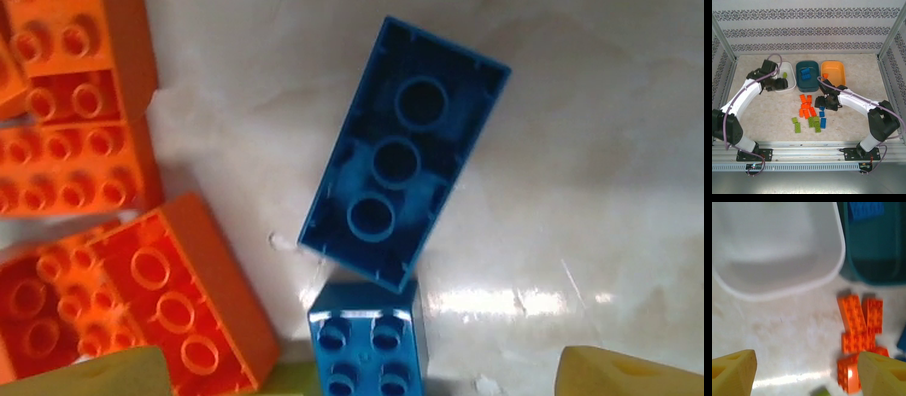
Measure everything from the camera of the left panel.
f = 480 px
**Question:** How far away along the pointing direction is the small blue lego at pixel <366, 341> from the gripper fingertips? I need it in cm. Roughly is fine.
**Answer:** Looks like 4 cm.

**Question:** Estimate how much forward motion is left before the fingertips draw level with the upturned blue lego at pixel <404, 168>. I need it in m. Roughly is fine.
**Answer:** Approx. 0.04 m.

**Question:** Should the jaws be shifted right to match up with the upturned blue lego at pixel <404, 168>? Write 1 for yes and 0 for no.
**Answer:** 1

